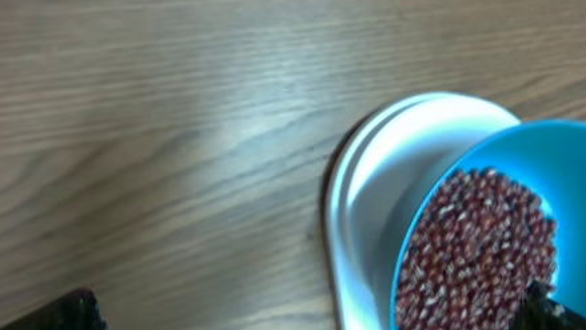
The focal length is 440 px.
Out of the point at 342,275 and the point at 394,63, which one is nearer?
the point at 342,275

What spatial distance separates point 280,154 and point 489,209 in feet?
0.429

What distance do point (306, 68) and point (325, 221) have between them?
0.099 meters

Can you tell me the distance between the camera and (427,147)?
24.9 centimetres

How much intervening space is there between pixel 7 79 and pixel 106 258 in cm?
11.4

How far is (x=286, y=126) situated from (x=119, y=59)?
10.6 centimetres

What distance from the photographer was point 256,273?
27.5cm

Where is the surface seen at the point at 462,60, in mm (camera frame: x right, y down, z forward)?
(120, -74, 299)

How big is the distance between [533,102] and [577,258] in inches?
4.69

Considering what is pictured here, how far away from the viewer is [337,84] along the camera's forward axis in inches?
11.13

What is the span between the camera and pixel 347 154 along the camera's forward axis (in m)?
0.263

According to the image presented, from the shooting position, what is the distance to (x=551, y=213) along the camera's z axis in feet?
0.866

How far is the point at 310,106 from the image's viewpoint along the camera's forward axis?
28.0 centimetres

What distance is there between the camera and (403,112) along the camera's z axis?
0.252 m

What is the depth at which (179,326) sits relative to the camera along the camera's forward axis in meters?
0.266

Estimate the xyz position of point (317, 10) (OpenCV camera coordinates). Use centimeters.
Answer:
(1.6, -10.0, 28.0)

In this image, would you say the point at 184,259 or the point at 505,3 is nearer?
the point at 184,259

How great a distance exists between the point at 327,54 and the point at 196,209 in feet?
0.422

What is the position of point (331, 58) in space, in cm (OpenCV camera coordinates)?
(2.6, -7.0, 28.2)

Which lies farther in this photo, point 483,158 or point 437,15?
point 437,15

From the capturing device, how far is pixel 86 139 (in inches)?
10.06
